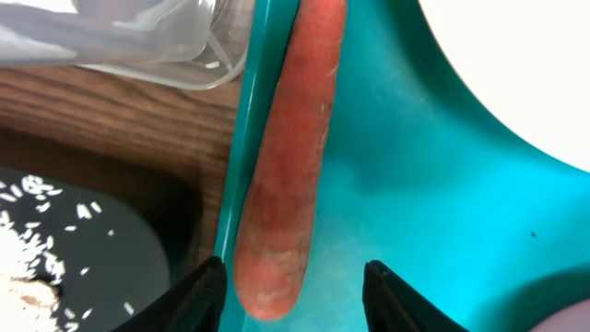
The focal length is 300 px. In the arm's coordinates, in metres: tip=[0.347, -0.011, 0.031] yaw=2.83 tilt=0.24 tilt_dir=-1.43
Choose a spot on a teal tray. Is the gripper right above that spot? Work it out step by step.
Teal tray: at (447, 202)
Where the gripper would land: (296, 255)
Error right in the image ≈ 0.058 m
Error up in the image ≈ 0.015 m
Image right, in the arm's axes = (cos(yaw), sin(yaw)) = (cos(2.83), sin(2.83)) = (-0.952, 0.307)
Image up, in the arm's axes = (-sin(yaw), cos(yaw)) = (-0.307, -0.952)
Move = error right × image right + error up × image up = 0.058 × (-0.952, 0.307) + 0.015 × (-0.307, -0.952) = (-0.060, 0.004) m
New position = tip + move = (0.347, -0.011) + (-0.060, 0.004) = (0.287, -0.007) m
Length of the move = √((-0.060)² + 0.004²) = 0.060 m
Lined up (within 0.02 m)? 0.060 ≥ 0.02, so no
